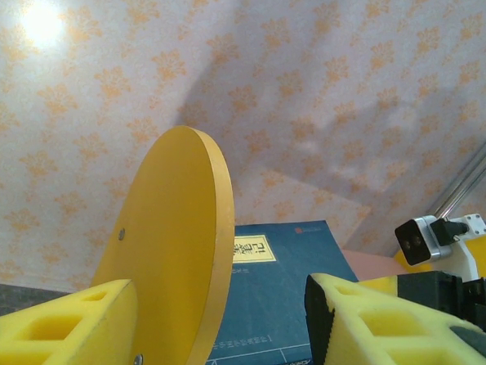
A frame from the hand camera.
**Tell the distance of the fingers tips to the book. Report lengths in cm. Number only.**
17.8

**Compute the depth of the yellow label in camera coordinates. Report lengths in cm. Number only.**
29.6

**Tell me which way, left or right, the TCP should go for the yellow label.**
right

